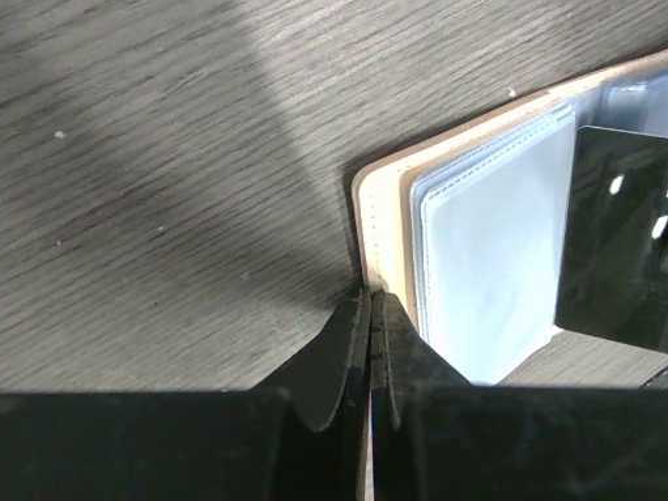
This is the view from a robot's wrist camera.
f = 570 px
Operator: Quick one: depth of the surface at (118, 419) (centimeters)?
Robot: That's 3 centimetres.
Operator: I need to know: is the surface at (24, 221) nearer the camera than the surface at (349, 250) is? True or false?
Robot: True
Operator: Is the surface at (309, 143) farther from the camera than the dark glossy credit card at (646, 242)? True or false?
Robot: False
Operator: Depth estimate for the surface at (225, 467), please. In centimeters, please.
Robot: Around 3 centimetres.
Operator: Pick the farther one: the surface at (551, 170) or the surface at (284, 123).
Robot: It would be the surface at (551, 170).
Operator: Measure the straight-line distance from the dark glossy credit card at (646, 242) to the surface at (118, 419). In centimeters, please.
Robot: Around 16 centimetres, point to point.
